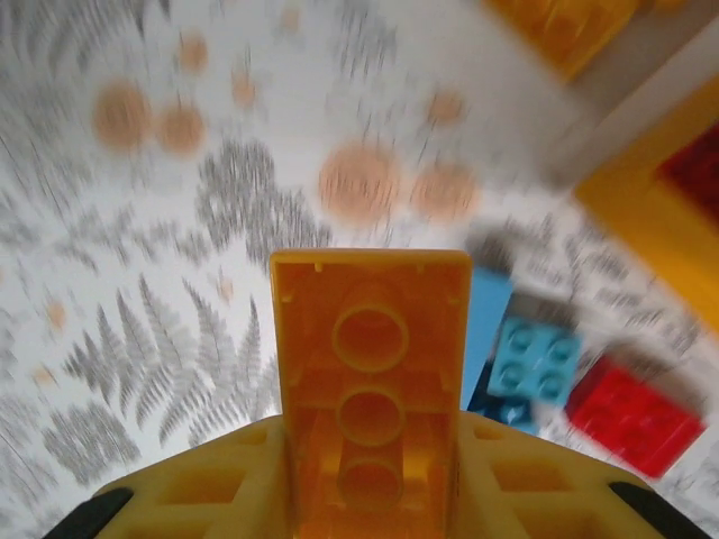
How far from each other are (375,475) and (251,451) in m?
0.024

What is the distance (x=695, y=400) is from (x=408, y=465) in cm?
17.0

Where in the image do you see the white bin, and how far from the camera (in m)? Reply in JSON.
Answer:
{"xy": [640, 107], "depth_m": 0.127}

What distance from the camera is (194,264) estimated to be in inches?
9.59

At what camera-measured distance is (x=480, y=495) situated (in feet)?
0.205

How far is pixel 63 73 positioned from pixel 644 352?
0.341m

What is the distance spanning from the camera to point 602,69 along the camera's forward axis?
0.592 ft

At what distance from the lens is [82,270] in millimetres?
266

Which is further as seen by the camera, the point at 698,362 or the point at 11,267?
the point at 11,267

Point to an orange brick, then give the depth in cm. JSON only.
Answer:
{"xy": [371, 359], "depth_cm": 7.4}

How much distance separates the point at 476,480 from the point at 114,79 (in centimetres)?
27.8

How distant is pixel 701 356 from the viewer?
0.182 m

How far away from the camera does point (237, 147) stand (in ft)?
0.754

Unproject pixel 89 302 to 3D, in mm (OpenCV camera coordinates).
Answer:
(-168, 21, 267)

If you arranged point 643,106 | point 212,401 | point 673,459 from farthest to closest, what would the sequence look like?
1. point 212,401
2. point 673,459
3. point 643,106

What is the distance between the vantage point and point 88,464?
280mm

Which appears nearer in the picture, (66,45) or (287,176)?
(287,176)

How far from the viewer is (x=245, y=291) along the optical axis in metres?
0.237

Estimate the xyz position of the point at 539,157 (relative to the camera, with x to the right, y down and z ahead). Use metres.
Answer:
(0.078, -0.049, 0.191)
